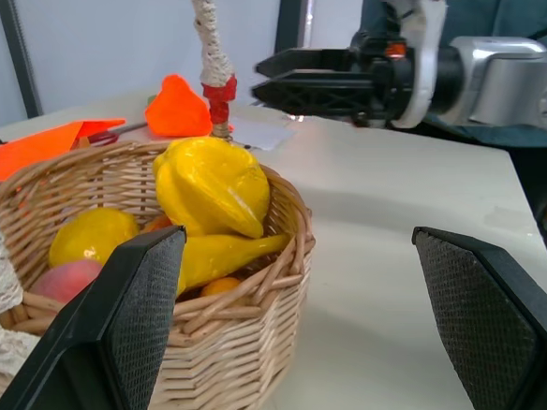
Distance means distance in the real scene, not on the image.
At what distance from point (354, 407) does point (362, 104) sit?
0.641ft

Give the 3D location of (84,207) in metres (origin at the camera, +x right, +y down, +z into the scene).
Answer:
(-0.149, 0.002, 0.287)

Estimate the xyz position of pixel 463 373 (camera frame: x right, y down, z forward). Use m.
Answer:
(0.041, 0.036, 0.078)

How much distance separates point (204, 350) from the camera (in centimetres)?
16.0

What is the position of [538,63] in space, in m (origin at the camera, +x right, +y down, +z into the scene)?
(0.178, -0.096, 0.250)

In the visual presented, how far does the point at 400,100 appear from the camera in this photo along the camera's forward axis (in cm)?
25.2

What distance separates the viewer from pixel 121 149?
0.286 m

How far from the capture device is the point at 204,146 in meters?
0.260

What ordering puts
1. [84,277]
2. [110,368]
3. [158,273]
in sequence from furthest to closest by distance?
[84,277], [158,273], [110,368]

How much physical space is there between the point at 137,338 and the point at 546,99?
0.304m

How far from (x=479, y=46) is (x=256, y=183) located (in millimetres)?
185

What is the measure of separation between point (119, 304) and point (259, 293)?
0.106m

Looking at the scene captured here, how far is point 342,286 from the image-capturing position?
312 millimetres

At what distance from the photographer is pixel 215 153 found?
262 millimetres

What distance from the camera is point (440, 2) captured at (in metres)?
0.243

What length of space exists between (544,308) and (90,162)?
285 millimetres

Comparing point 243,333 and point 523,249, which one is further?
point 523,249

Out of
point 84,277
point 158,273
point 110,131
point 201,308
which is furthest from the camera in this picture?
point 110,131

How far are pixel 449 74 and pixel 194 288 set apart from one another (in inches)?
9.02

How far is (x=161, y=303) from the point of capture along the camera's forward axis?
3.28 inches

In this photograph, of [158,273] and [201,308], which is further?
[201,308]

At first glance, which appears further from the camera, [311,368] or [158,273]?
[311,368]

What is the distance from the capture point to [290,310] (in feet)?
0.647
